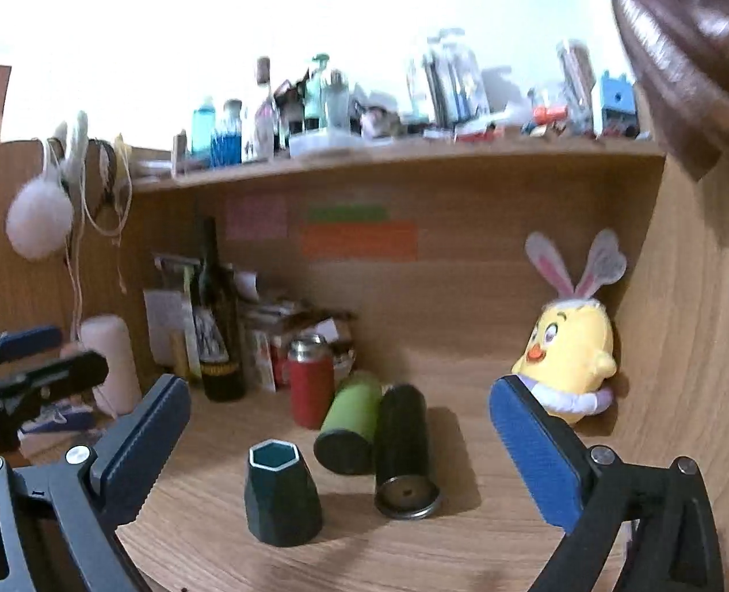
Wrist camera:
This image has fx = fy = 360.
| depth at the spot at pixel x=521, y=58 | 46.0 centimetres |
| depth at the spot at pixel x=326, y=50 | 55.5 centimetres |
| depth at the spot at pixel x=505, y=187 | 50.7 centimetres |
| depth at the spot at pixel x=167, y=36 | 65.5 centimetres |
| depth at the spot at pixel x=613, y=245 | 41.2 centimetres |
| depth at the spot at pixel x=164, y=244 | 61.4 centimetres |
